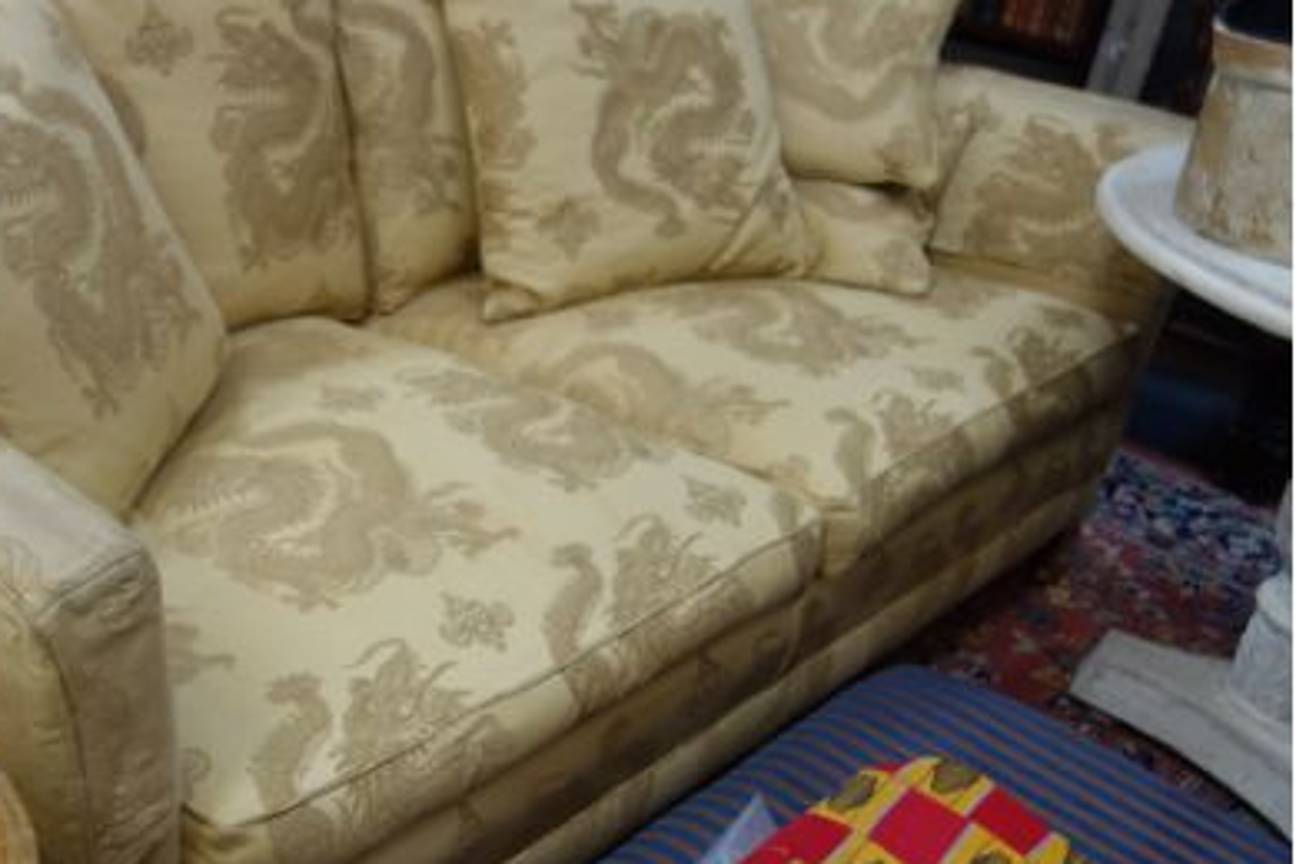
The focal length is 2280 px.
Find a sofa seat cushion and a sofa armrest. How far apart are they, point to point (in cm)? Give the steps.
Sofa seat cushion: pixel (809, 377), depth ≈ 267.6 cm
Sofa armrest: pixel (1041, 187), depth ≈ 302.3 cm
Difference in the image plane ≈ 43.9 cm
Depth difference = 302.3 − 267.6 = 34.7 cm
Total distance = √(difference in the image plane² + depth difference²) = √(43.9² + 34.7²) = 56.0 cm
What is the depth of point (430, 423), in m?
2.480
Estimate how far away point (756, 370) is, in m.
2.680
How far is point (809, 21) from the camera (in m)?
2.994
